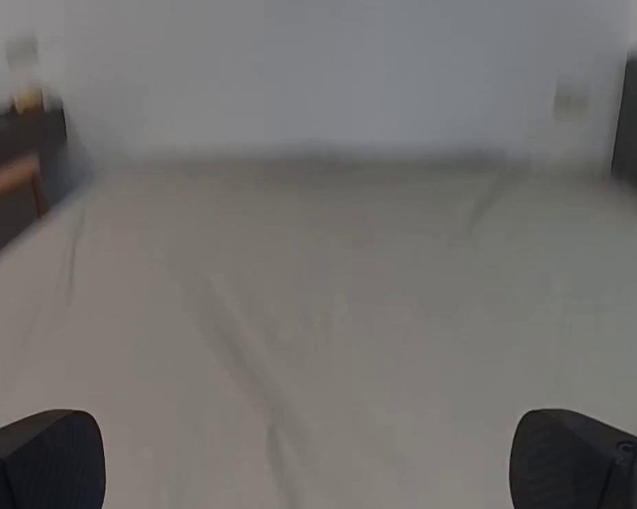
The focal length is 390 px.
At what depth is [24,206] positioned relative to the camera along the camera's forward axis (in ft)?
3.526

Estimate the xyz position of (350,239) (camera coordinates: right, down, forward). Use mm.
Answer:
(67, -32, 822)

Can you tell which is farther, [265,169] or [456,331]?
[265,169]

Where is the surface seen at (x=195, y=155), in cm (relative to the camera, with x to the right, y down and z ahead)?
(-45.6, -36.5, 137.7)

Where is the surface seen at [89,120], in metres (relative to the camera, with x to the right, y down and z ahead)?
(-0.896, -0.513, 1.296)

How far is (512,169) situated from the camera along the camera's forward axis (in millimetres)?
1316

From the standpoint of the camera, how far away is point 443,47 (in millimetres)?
1184

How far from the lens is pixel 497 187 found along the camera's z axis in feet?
3.698

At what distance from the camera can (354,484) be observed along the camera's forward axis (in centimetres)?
35.8

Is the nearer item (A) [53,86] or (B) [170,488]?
(B) [170,488]

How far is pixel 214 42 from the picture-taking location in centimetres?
117.6

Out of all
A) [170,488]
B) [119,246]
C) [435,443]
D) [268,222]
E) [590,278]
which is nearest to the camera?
[170,488]

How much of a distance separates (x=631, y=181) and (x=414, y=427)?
1.463 meters

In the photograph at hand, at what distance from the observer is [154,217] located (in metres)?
0.904

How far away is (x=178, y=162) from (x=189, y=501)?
3.955 ft

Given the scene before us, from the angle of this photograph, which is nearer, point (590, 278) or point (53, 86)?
point (590, 278)

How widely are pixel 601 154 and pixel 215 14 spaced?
1624mm

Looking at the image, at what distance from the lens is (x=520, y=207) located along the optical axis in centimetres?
100.0

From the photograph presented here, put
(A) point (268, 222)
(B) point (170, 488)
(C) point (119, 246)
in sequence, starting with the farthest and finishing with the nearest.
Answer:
(A) point (268, 222)
(C) point (119, 246)
(B) point (170, 488)

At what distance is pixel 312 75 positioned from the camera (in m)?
1.238

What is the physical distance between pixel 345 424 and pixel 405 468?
87 millimetres

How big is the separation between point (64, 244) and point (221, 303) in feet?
1.529

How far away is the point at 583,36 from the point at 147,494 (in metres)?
1.798
